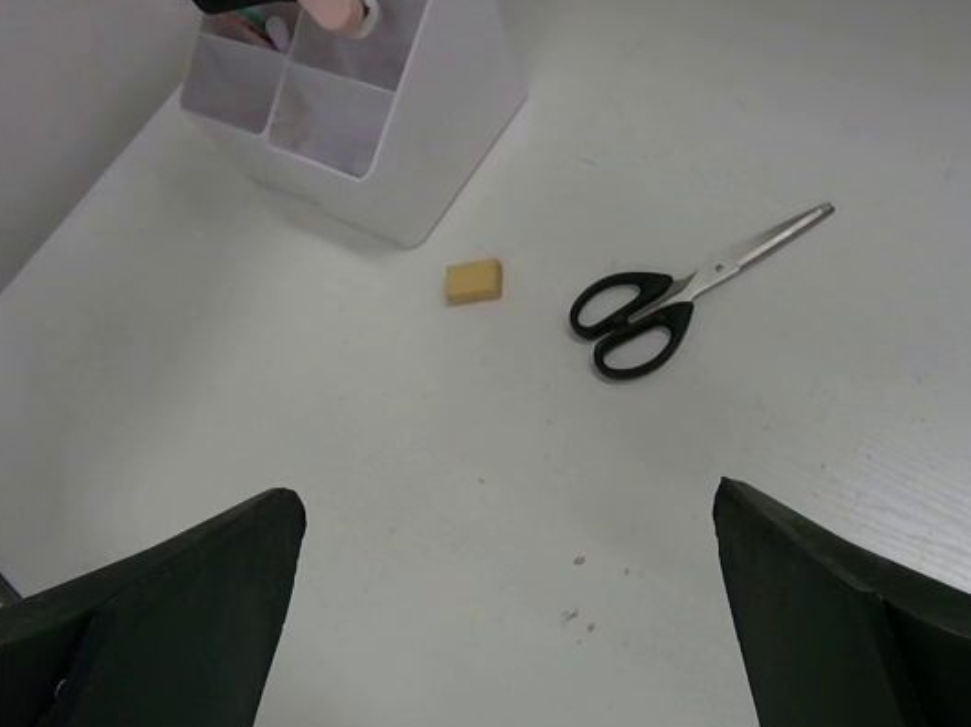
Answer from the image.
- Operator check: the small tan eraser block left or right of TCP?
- Left
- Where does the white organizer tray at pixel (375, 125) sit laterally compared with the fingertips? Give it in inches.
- Left 3.5 inches
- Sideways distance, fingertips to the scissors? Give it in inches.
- Right 3.1 inches
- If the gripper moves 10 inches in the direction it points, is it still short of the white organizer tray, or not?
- Yep
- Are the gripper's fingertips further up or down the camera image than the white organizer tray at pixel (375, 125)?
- Down
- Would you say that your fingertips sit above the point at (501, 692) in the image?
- Yep
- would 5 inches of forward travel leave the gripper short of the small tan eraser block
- Yep
